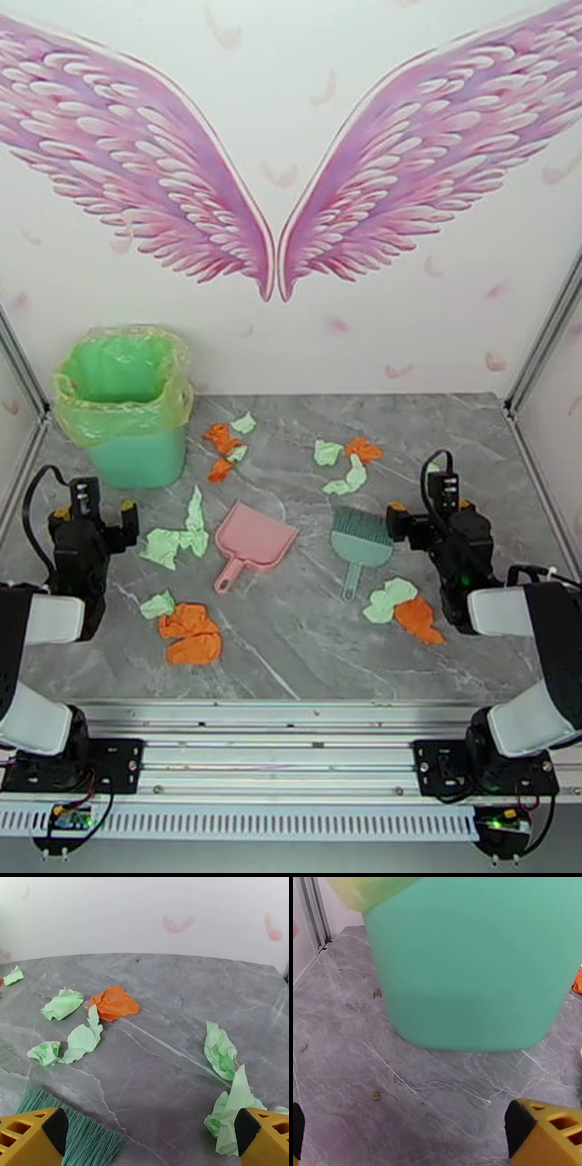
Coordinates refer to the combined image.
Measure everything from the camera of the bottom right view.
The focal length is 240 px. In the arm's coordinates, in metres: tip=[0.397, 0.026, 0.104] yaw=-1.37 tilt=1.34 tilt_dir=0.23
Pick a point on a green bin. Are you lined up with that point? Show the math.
Green bin: pixel (485, 951)
Where the gripper would land if lowered straight down: (419, 1156)
Gap right in the image ~ 0.048 m
Gap up in the image ~ 0.084 m
Image right, in the arm's axes = (cos(yaw), sin(yaw)) = (cos(-1.37), sin(-1.37)) = (0.199, -0.980)
Image up, in the arm's axes = (-sin(yaw), cos(yaw)) = (0.980, 0.199)
Move = gap right * image right + gap up * image up = 0.048 * (0.199, -0.980) + 0.084 * (0.980, 0.199) = (0.092, -0.030) m
Goal = tip + move = (0.397, 0.026) + (0.092, -0.030) = (0.489, -0.004) m
Distance to move = sqrt(0.092**2 + (-0.030)**2) = 0.097 m
Lined up (within 0.02 m)? 0.097 >= 0.02, so no
